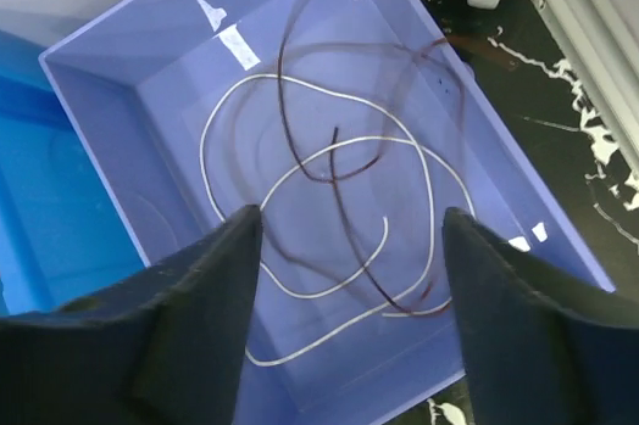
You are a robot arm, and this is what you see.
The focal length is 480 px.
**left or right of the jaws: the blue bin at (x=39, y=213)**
Left

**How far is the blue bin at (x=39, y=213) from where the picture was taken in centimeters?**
19.8 centimetres

